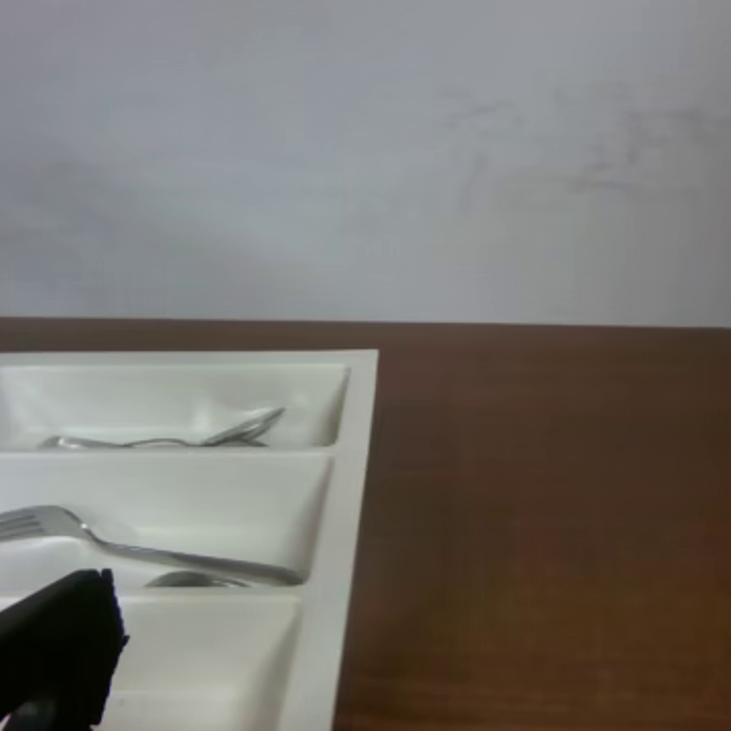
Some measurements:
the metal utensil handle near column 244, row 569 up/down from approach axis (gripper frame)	6.6 inches down
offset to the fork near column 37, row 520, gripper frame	8.5 inches left, 6.3 inches down, 8.7 inches forward
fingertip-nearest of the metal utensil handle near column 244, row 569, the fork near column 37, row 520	the metal utensil handle
